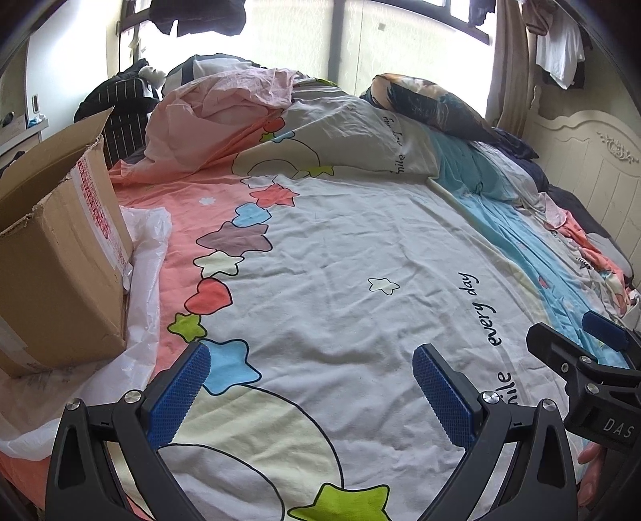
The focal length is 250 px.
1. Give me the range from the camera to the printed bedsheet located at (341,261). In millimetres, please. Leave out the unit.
282
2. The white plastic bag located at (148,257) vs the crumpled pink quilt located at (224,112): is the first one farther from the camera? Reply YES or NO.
NO
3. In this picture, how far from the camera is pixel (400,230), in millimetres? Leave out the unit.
340
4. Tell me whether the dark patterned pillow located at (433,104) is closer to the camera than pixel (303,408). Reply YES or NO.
NO
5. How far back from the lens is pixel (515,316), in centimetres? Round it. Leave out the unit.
23
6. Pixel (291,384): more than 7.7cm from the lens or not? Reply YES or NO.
YES
